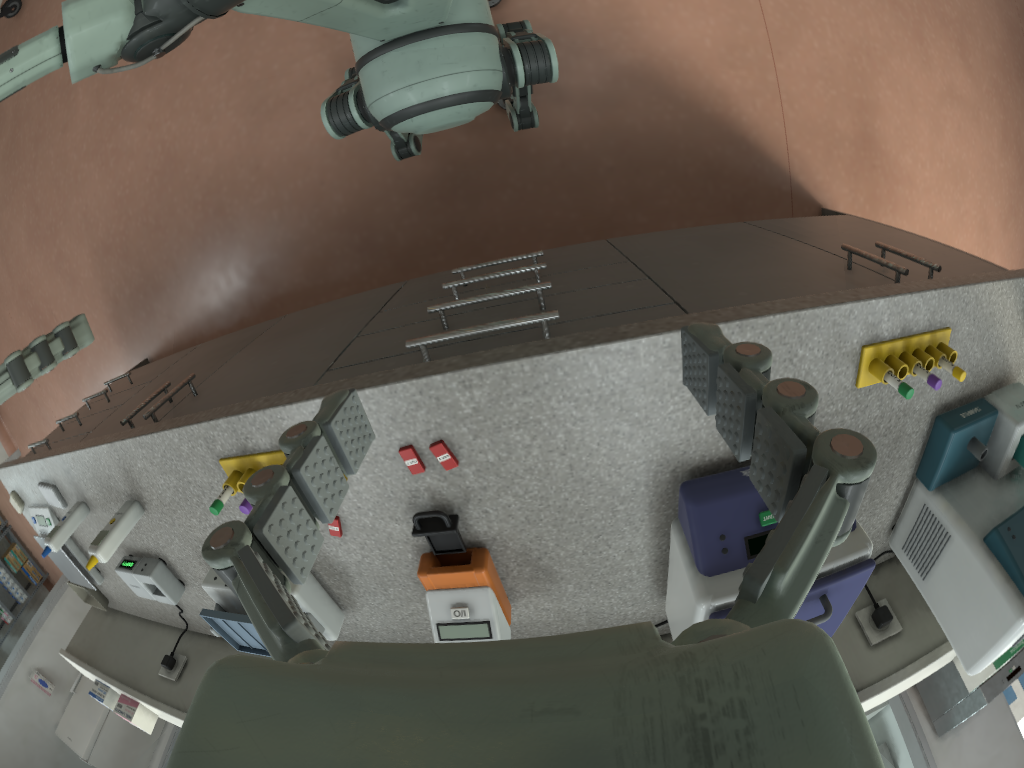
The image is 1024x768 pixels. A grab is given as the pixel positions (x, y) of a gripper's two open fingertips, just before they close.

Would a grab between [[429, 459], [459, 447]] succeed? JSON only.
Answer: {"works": true}

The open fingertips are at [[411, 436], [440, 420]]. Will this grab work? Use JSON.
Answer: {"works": false, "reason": "misses"}

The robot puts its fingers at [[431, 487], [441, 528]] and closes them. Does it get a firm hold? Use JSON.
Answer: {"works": true}

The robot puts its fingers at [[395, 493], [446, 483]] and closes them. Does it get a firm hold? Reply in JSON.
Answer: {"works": false, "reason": "misses"}

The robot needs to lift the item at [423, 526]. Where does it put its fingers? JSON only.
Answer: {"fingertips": [[405, 506], [469, 519]]}

